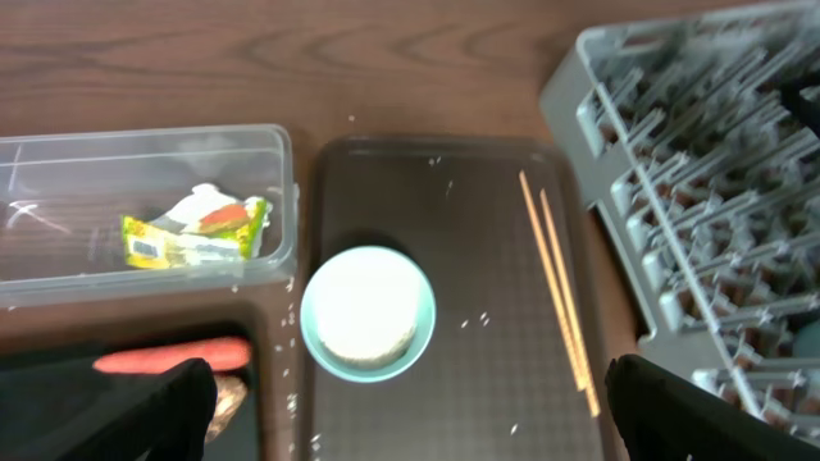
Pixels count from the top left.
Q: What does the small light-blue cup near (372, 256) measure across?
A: Approx. 12.0 cm.
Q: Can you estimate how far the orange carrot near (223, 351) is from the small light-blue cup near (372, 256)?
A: Approx. 15.7 cm.
